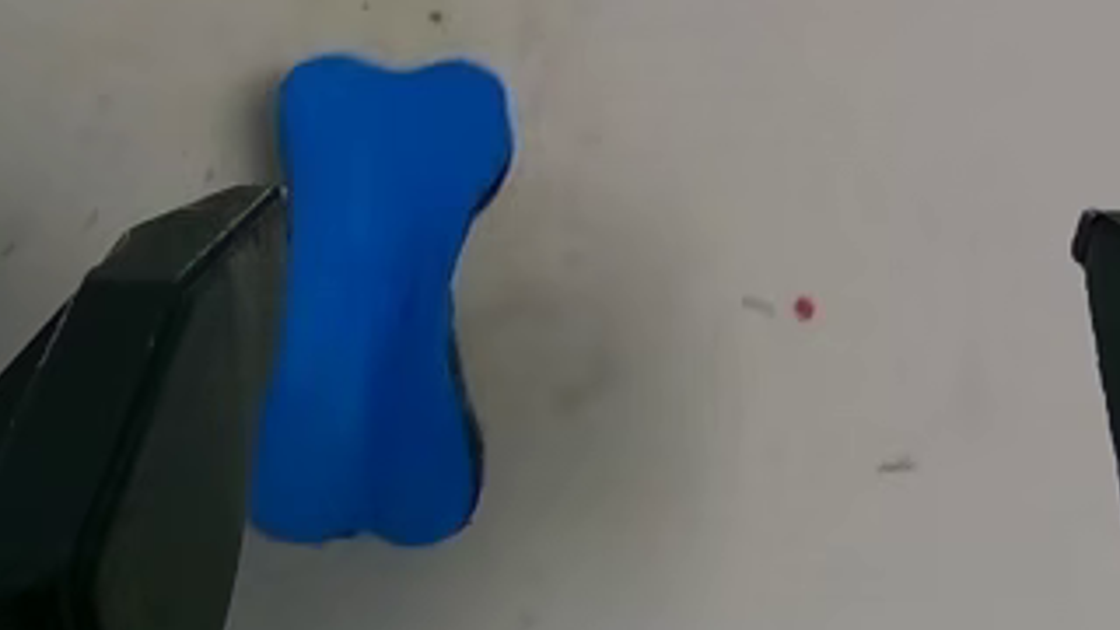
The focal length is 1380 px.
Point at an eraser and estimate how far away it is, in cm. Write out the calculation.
Location: (379, 302)
Edge pixels: (366, 534), (399, 69)
Size in pixels = sqrt((399 - 366)**2 + (534 - 69)**2) = 466 px
Actual size ~ 6.2 cm
Distance = focal length * actual size / size in pixels = 1380 * 6.2 / 466 = 18.4 cm
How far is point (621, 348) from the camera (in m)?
0.191
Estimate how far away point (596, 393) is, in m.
0.188
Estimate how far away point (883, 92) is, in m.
0.203
